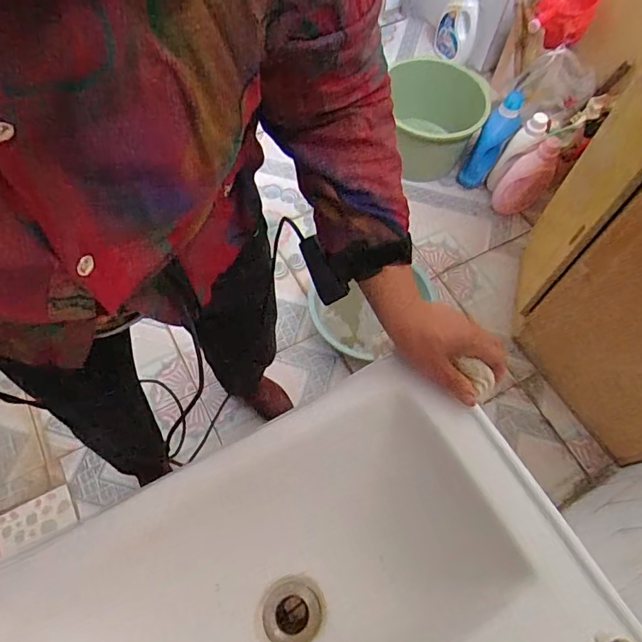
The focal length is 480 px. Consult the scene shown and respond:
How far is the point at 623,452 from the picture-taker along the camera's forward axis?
3.872 ft

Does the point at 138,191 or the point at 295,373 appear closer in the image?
the point at 138,191

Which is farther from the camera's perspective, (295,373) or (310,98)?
(295,373)

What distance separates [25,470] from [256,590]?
0.93 m

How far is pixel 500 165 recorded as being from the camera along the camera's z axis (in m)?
1.65

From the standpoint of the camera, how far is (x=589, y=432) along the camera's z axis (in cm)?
124.3

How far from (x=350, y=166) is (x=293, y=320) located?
1.00 metres

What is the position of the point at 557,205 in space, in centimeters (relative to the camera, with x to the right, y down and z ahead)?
(66.6, -32.5, 134.0)

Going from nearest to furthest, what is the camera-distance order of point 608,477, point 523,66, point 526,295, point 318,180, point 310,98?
point 310,98
point 318,180
point 608,477
point 526,295
point 523,66

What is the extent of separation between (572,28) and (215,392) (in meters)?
1.69

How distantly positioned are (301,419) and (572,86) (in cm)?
170.2

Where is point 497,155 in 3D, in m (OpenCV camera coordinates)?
(0.595, -0.558, 1.603)

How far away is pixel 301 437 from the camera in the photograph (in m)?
0.54

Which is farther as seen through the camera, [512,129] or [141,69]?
[512,129]

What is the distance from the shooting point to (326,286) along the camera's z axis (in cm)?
47.8

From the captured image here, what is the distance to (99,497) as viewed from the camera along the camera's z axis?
1142 millimetres

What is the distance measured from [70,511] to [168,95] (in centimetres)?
117.8

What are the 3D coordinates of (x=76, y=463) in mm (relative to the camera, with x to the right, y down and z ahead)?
(-603, 353, 1175)

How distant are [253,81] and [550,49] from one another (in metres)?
1.77

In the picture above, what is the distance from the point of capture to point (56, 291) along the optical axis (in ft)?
0.90

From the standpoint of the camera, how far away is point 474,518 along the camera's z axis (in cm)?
45.1

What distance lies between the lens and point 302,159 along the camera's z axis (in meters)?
0.41

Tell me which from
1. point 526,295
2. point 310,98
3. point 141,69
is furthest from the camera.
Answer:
point 526,295
